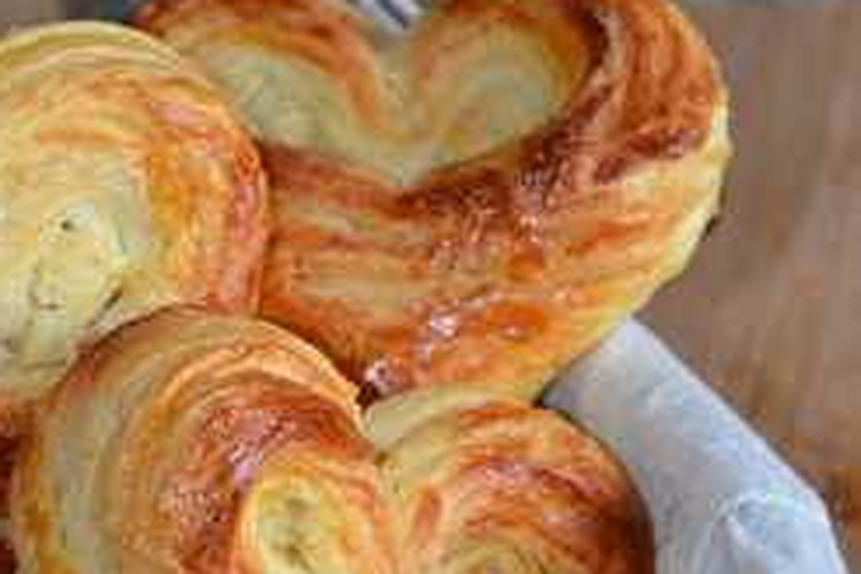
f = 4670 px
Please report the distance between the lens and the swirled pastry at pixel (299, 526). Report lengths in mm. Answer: 647 millimeters
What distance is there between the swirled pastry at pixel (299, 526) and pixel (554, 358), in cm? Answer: 7.9 centimeters
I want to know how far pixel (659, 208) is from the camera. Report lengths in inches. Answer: 27.9 inches
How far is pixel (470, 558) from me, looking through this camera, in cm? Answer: 66.8 centimeters
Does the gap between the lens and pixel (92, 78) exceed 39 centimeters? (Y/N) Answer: Y
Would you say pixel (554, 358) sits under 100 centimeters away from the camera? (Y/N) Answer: Y
